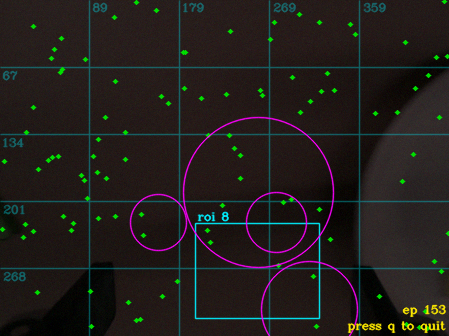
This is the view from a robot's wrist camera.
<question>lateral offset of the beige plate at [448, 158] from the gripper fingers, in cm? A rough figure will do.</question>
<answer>right 12 cm</answer>
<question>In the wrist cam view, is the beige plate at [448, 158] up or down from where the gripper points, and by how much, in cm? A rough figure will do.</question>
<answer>up 3 cm</answer>
